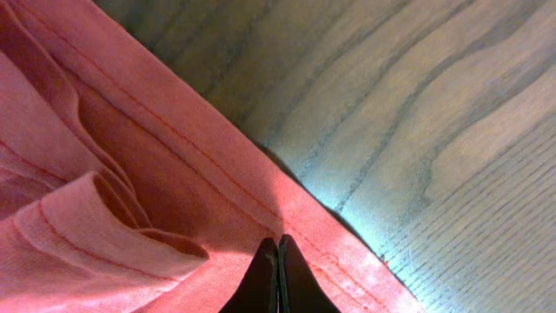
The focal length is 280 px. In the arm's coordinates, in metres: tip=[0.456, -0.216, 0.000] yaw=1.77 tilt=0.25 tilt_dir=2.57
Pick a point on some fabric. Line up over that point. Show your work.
Fabric: at (145, 198)
Spot straight below the gripper: (271, 247)
Offset right in the picture ≈ -0.040 m
Offset up in the picture ≈ 0.022 m
Picture right, in the arm's axes = (cos(yaw), sin(yaw)) = (cos(1.77), sin(1.77)) = (-0.198, 0.980)
Picture up, in the arm's axes = (-sin(yaw), cos(yaw)) = (-0.980, -0.198)
Move = offset right × picture right + offset up × picture up = -0.040 × (-0.198, 0.980) + 0.022 × (-0.980, -0.198) = (-0.014, -0.044) m
Goal = tip + move = (0.456, -0.216) + (-0.014, -0.044) = (0.442, -0.260) m
Distance to move = √((-0.014)² + (-0.044)²) = 0.046 m
Lined up before the move (within 0.02 m)? 0.046 ≥ 0.02, so no
